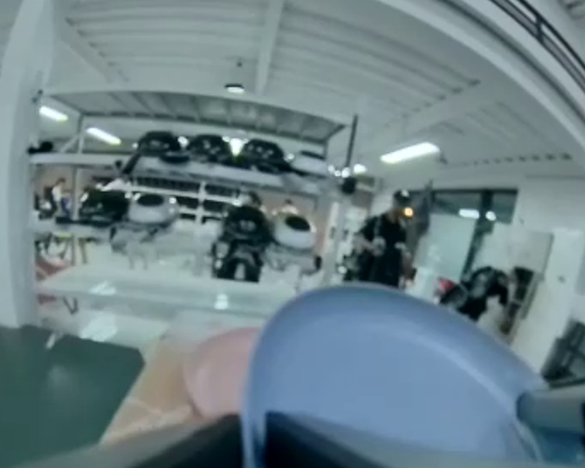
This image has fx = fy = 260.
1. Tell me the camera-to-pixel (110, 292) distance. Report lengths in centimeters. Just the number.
132
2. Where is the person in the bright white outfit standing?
The person standing in the background is wearing dark clothing, not a bright white outfit.
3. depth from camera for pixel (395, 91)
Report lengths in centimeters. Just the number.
275
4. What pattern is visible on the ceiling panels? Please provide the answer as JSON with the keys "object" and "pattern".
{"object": "ceiling panels", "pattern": "parallel ridged lines"}
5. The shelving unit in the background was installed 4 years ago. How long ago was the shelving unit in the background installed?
4 years ago
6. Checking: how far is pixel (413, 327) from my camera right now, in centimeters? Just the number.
19
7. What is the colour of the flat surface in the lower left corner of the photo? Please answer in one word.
Green
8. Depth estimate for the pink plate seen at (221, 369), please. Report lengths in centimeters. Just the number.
28
